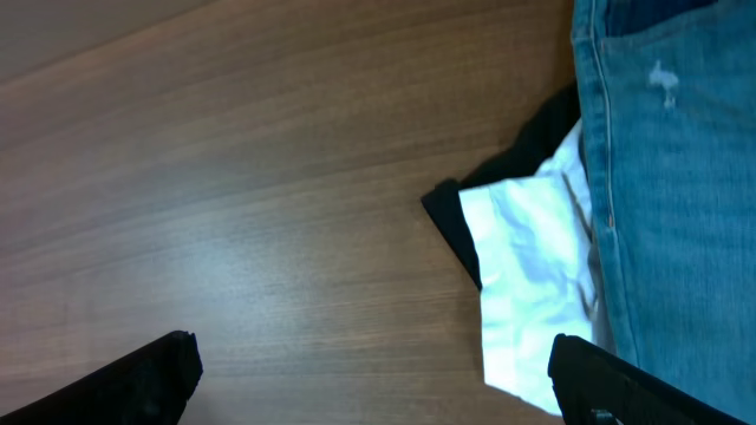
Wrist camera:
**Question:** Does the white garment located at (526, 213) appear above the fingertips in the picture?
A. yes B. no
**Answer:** A. yes

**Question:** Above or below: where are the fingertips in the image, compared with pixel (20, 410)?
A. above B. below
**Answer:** A. above

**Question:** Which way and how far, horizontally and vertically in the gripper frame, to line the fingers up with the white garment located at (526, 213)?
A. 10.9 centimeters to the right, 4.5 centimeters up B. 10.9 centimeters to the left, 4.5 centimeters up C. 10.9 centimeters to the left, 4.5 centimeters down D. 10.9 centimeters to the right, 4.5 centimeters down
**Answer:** D. 10.9 centimeters to the right, 4.5 centimeters down

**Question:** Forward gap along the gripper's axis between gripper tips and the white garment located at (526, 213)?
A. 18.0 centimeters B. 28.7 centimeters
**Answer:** A. 18.0 centimeters

